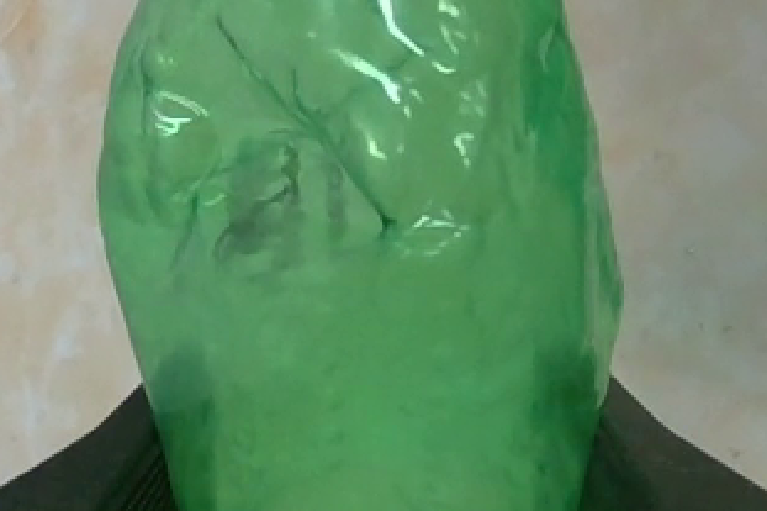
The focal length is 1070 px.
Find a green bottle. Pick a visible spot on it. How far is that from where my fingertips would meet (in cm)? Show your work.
Where the fingertips would meet: pixel (384, 366), depth ≈ 14.9 cm
Green bottle: pixel (356, 201), depth ≈ 9.3 cm
Forward = object depth - fingertip depth = 9.3 - 14.9 = -5.6 cm
Right of the fingertips ≈ -0.2 cm
Down from the fingertips ≈ -2.2 cm
Distance = √(forward² + right² + down²) = √((-5.6)² + (-0.2)² + (-2.2)²) = 6.0 cm
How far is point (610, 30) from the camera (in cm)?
30.4
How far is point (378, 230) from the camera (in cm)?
9.3
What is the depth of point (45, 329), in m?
0.414
